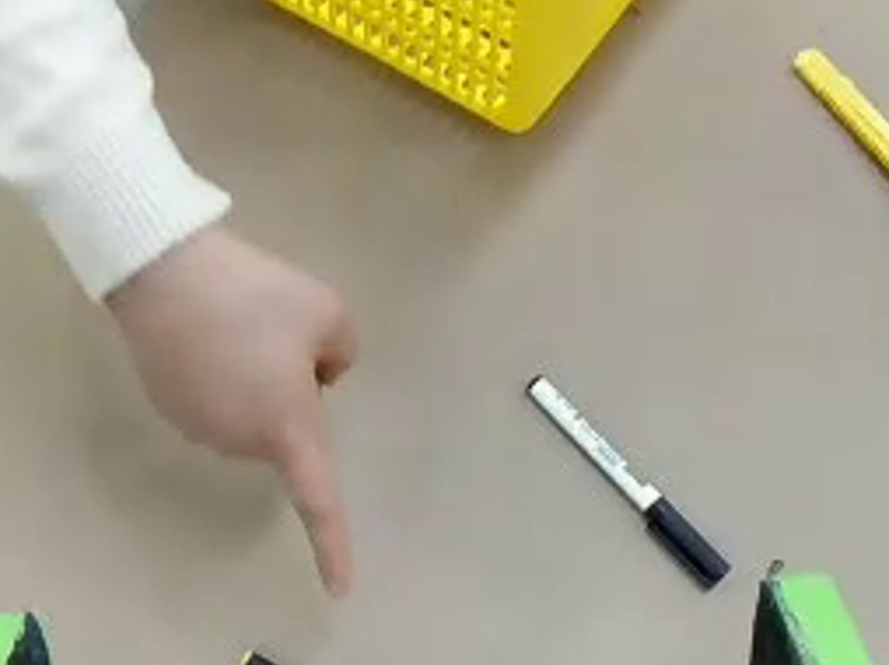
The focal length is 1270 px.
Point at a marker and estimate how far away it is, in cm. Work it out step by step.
Pixel: (663, 519)
Edge pixels: (532, 380), (718, 580)
Size in pixels = sqrt((718 - 532)^2 + (580 - 380)^2) = 273 px
Physical size ≈ 13.8 cm
Distance from the camera = focal length * physical size / size in pixels = 1270 * 13.8 / 273 = 64.2 cm
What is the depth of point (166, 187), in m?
0.501
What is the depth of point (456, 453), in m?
0.620
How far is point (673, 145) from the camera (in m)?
0.728
